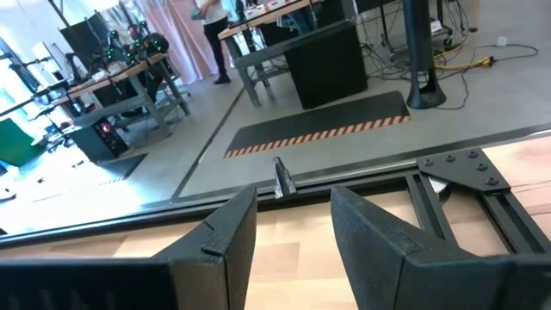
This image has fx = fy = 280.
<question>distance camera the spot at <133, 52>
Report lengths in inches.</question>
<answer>It's roughly 131.3 in from the lens.</answer>
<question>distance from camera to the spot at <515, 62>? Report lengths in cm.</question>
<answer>Estimated at 197.5 cm.</answer>
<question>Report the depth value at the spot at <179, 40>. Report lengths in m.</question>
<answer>Maybe 4.542 m.</answer>
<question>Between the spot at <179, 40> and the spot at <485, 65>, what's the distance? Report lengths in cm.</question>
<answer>Best guess: 416.5 cm.</answer>
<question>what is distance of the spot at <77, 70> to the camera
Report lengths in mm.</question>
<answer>About 3452 mm.</answer>
